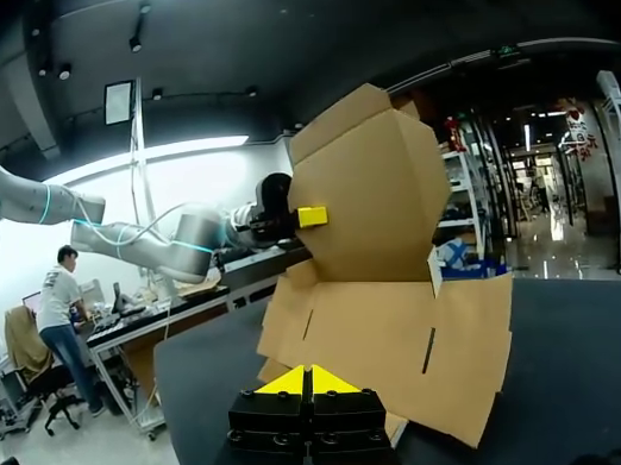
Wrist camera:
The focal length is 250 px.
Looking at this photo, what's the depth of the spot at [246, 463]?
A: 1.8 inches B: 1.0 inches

A

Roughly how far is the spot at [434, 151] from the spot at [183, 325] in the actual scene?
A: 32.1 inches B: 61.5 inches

B

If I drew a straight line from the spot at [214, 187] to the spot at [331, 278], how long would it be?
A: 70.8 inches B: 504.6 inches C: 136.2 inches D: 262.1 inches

C

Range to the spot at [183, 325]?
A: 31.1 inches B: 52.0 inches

B

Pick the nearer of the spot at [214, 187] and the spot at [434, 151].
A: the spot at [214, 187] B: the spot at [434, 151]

B

